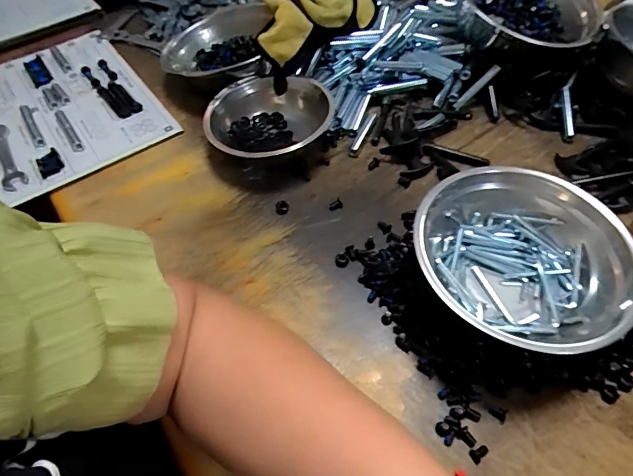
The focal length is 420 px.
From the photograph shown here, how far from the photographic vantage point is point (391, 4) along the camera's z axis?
0.77 metres

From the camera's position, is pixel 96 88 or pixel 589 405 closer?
pixel 589 405

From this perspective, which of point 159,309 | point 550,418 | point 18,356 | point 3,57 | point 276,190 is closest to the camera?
point 18,356

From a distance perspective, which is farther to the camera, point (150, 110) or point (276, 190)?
point (150, 110)

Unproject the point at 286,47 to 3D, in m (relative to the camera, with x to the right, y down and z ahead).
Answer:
(-0.046, -0.290, 0.639)

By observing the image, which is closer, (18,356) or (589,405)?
(18,356)

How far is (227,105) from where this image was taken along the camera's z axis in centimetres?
64.1

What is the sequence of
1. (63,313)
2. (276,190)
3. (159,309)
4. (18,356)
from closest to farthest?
(18,356) → (63,313) → (159,309) → (276,190)

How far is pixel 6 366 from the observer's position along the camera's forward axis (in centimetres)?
17.0

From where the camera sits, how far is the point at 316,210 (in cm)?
57.3

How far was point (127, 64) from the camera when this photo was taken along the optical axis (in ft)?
2.43

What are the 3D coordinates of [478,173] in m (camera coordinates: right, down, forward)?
(0.178, -0.071, 0.461)

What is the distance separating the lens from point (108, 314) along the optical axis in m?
0.22

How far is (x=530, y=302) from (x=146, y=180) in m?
0.53

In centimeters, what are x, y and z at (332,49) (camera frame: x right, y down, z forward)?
(2.7, -32.8, 73.1)

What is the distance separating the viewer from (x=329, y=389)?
0.856 feet

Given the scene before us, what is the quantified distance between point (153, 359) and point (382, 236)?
36.0 centimetres

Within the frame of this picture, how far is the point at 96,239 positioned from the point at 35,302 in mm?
66

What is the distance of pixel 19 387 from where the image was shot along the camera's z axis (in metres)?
0.18

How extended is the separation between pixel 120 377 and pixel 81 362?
1.30 inches

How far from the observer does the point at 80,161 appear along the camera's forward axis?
2.064 ft

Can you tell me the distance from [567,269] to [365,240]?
0.23 m

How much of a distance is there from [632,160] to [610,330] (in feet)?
1.06
